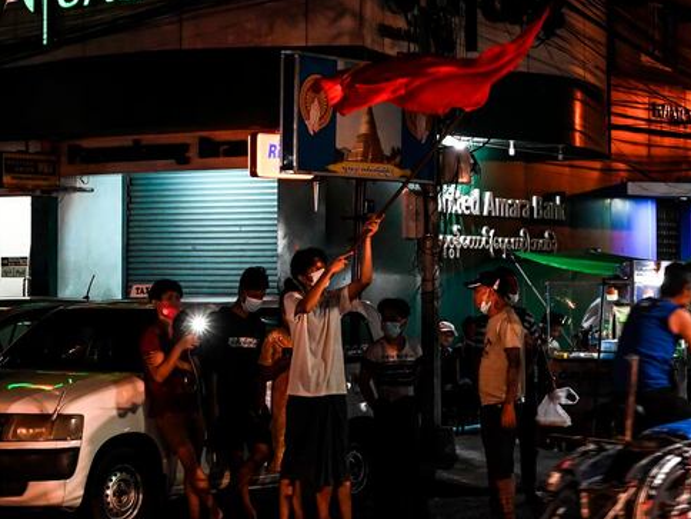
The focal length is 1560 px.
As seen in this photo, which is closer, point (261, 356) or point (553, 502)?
point (553, 502)

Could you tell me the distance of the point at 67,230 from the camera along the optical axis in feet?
72.5

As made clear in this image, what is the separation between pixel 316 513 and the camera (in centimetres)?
1237

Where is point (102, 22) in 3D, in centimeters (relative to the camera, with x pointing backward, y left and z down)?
(-2051, 321, -312)

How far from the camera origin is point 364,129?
58.6 feet

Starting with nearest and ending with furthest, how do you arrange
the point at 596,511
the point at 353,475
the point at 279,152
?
the point at 596,511, the point at 353,475, the point at 279,152

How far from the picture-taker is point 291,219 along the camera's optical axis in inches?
772

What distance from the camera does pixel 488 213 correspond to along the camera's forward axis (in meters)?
22.7

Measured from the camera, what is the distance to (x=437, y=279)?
52.8ft

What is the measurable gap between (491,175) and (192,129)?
17.5 feet

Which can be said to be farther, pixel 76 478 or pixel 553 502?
pixel 76 478

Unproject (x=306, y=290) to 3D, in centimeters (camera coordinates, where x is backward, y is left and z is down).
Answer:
(-1082, 27, 22)

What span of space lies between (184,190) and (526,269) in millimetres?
5863

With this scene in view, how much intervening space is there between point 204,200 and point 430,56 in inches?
310

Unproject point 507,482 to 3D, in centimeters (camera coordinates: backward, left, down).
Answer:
(-1087, -113, 155)

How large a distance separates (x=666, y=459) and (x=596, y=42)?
52.0ft

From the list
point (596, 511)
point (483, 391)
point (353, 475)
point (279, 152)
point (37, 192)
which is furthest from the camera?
point (37, 192)

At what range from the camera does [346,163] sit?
17279 millimetres

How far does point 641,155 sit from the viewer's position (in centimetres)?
2652

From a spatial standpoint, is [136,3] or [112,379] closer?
[112,379]

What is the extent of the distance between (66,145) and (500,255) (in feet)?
21.4

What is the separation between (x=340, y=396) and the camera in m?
10.8

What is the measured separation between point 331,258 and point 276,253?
47.5 inches
